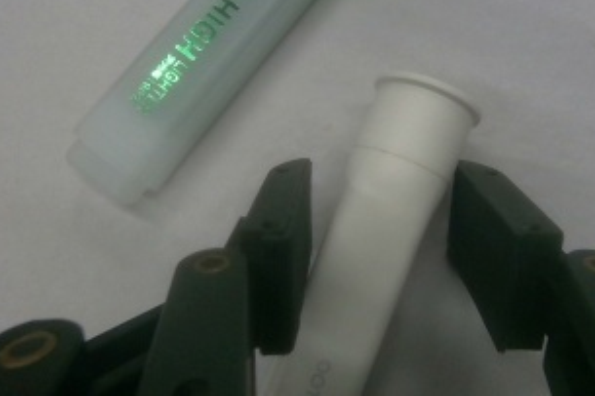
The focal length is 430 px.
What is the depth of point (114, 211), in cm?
11.4
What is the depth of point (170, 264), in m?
0.11
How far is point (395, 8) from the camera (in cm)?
12.1
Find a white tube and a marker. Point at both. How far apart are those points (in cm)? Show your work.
White tube: pixel (422, 118), depth: about 9.0 cm
Marker: pixel (143, 127), depth: about 10.2 cm
Offset in the image plane: about 6.5 cm
Depth offset = 10.2 - 9.0 = 1.2 cm
Straight-line distance = sqrt(offset in the image plane^2 + depth offset^2) = sqrt(6.5^2 + 1.2^2) = 6.6 cm
